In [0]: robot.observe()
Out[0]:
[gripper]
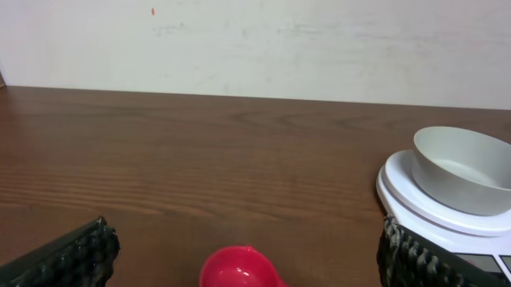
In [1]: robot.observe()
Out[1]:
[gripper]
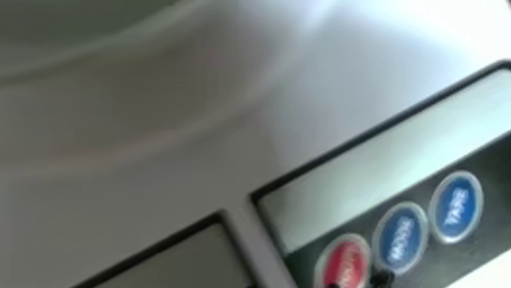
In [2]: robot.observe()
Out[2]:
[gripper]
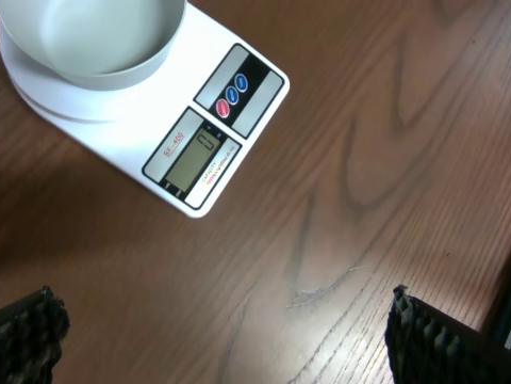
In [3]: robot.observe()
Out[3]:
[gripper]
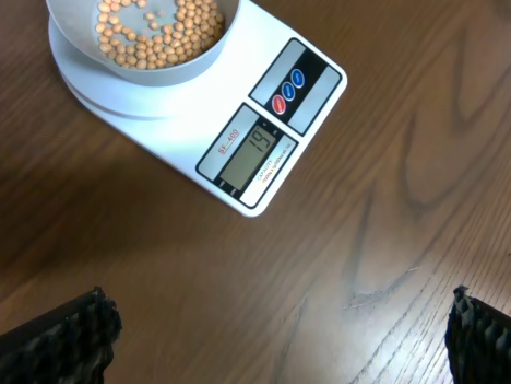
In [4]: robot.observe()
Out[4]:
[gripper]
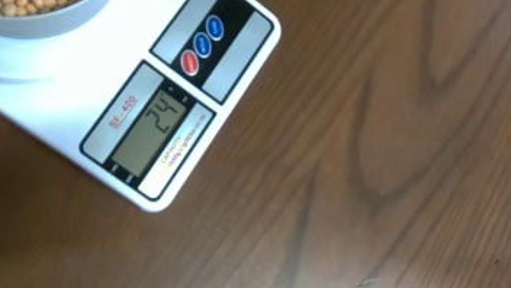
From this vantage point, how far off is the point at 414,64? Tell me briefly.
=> 35.5 centimeters.
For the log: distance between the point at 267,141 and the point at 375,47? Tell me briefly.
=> About 10.8 centimeters.
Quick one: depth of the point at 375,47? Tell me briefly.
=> Around 35.1 centimeters.
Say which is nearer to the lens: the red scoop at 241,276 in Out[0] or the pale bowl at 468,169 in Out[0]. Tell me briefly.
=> It's the red scoop.
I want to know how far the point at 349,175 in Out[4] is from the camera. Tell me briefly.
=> About 32.2 centimeters from the camera.
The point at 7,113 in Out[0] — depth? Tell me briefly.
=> Approximately 49.9 centimeters.
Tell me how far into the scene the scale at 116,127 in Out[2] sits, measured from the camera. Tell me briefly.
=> 26.2 centimeters or so.
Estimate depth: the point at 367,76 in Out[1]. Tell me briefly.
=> Its depth is about 13.6 centimeters.
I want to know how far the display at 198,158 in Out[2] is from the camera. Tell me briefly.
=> It's 27.9 centimeters away.
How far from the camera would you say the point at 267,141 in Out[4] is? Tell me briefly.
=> Close to 31.2 centimeters.
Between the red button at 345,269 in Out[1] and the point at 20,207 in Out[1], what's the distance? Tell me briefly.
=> Roughly 6.7 centimeters.
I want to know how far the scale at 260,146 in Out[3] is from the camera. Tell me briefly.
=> The scale at 260,146 in Out[3] sits about 28.3 centimeters away.
